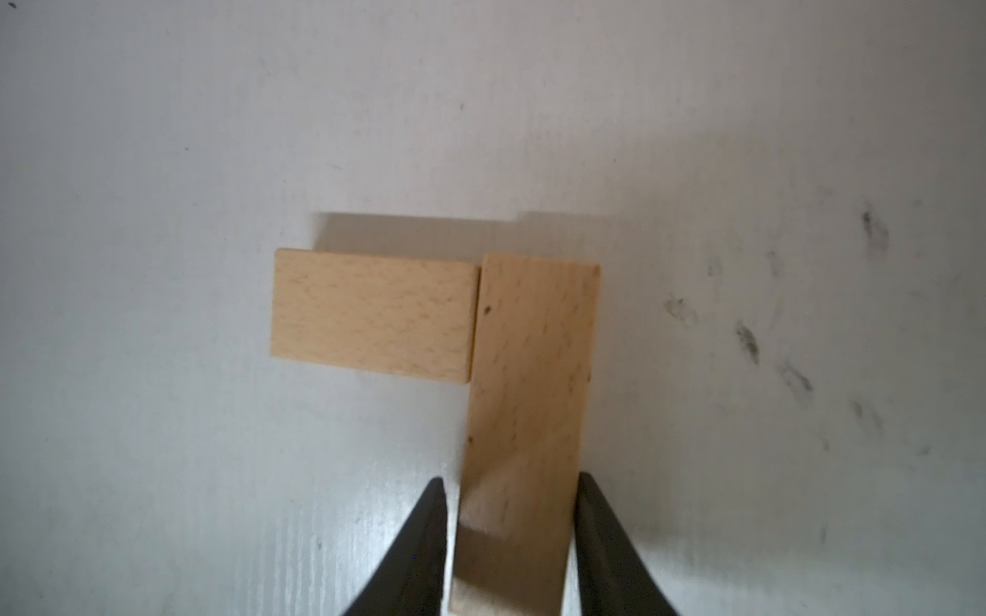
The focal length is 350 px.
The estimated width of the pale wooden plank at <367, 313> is 28 millimeters.
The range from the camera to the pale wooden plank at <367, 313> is 91 millimeters.
